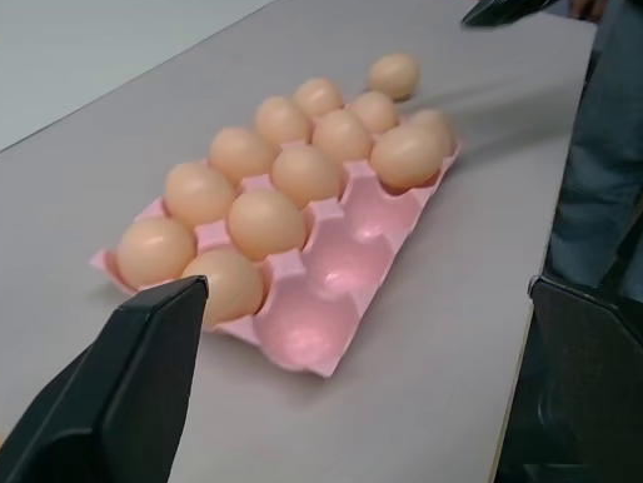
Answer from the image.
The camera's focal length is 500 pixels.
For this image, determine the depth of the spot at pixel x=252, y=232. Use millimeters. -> Approximately 249 millimeters
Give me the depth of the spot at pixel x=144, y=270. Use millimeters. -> Approximately 232 millimeters
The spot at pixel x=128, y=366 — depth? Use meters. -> Approximately 0.066 meters
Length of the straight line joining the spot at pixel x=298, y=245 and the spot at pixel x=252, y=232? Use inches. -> Approximately 1.1 inches
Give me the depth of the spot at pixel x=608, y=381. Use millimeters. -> Approximately 76 millimeters
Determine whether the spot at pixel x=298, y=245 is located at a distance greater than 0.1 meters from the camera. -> Yep
